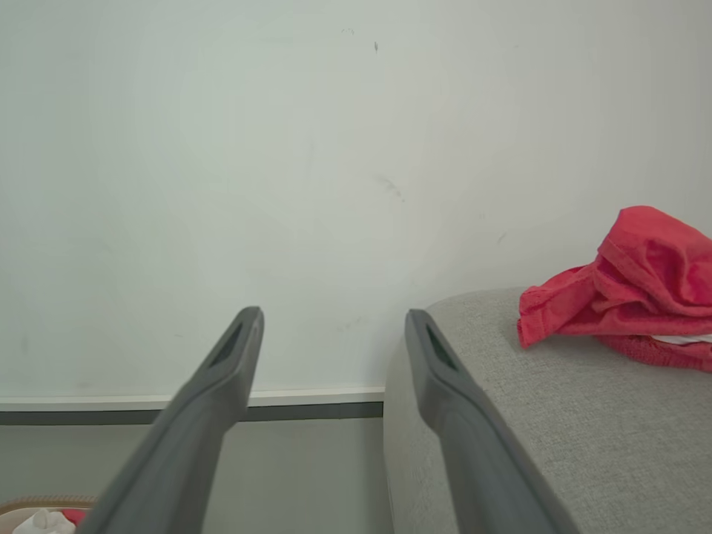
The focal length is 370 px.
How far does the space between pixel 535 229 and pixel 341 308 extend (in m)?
0.315

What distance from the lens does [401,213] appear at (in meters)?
0.522

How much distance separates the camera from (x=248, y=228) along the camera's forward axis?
1.702 ft

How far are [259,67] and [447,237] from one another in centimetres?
33.2

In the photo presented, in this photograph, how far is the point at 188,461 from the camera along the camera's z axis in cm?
6.0

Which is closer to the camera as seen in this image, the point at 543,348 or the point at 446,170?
the point at 543,348

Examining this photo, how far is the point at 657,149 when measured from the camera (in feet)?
1.645

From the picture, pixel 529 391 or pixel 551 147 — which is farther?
pixel 551 147

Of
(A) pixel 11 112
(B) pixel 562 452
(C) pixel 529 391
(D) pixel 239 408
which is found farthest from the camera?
(A) pixel 11 112

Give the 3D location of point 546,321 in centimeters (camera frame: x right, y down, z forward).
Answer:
(15.4, 4.4, 29.5)

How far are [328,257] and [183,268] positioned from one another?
222 millimetres

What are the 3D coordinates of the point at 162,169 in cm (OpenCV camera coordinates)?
(-26.0, -13.1, 47.8)

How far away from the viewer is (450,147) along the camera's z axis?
489 mm

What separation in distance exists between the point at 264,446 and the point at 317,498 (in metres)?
0.144

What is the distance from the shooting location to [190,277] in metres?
0.544

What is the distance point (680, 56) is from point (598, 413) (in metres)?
0.478

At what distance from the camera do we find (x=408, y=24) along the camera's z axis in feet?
1.411

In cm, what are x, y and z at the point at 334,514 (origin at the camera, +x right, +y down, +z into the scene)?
(-3.3, 37.7, 51.4)

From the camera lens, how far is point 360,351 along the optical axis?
24.49 inches

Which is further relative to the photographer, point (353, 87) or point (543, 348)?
point (353, 87)

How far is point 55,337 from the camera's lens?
1.889 feet

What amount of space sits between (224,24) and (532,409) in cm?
49.9

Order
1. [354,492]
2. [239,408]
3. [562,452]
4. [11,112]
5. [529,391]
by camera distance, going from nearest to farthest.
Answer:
[239,408] → [562,452] → [529,391] → [11,112] → [354,492]
